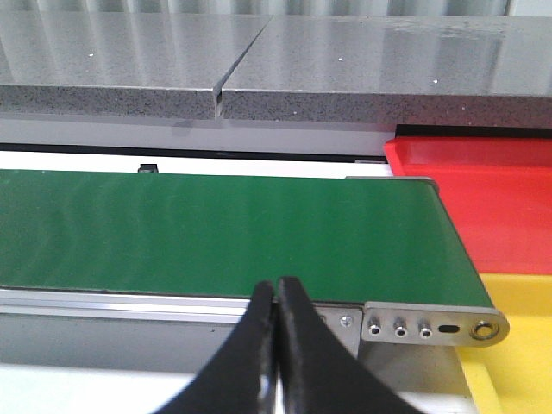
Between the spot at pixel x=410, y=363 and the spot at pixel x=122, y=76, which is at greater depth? the spot at pixel x=122, y=76
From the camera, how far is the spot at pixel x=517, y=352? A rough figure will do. around 298 mm
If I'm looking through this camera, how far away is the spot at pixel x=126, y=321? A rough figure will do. around 264 mm
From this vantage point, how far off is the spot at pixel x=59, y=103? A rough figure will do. around 540 mm
